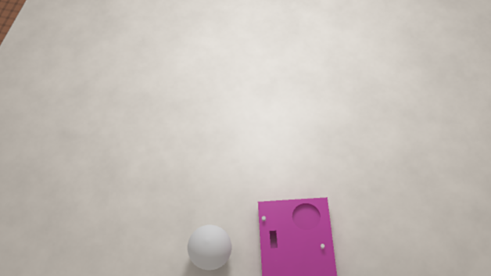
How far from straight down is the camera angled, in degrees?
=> 28
